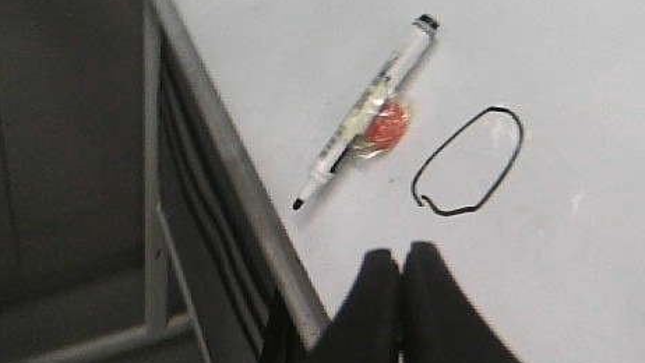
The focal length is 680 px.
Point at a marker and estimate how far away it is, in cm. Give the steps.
Position in the image: (404, 59)
Endpoints: (294, 209), (433, 18)
Size in pixels = √((433 - 294)² + (209 - 18)²) = 236 px
Physical size ≈ 13.8 cm
Distance from the camera = focal length · physical size / size in pixels = 680 · 13.8 / 236 = 39.8 cm
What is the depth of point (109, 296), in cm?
137.4
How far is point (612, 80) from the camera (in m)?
0.336
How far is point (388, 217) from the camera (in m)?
0.387
